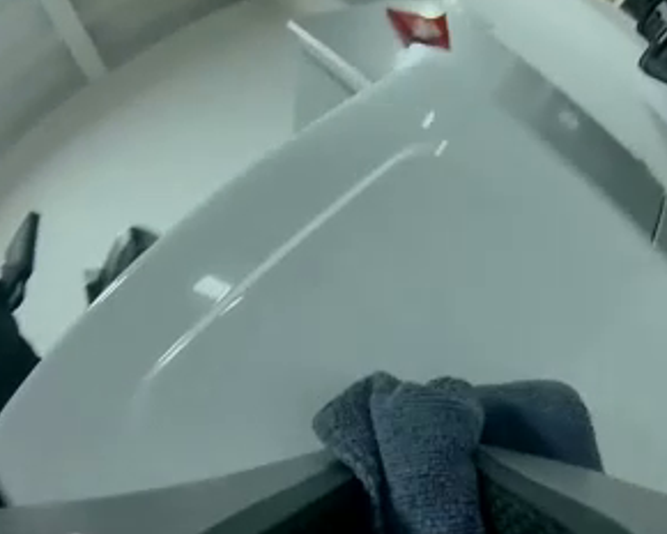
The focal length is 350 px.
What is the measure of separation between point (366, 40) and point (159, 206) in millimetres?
950

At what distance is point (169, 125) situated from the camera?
53.58 inches

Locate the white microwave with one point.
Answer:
(382, 240)

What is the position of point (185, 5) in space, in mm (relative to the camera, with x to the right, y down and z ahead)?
(-839, -1323, 1589)

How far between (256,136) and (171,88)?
51.0 centimetres

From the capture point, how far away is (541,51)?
1.228 meters

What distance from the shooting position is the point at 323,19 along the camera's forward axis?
642 mm

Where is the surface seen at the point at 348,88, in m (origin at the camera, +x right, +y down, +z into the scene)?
(0.016, -0.333, 0.621)

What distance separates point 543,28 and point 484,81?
4.278 feet

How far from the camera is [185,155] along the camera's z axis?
1308 mm

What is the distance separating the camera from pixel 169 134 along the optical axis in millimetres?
1346

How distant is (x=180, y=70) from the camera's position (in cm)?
146.1

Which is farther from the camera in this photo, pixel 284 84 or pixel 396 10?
pixel 284 84

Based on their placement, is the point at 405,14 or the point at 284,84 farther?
the point at 284,84

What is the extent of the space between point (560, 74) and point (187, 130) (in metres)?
1.561

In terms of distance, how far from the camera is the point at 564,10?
1.484m

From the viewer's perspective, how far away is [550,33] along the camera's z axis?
4.305 ft

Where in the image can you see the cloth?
(422, 491)
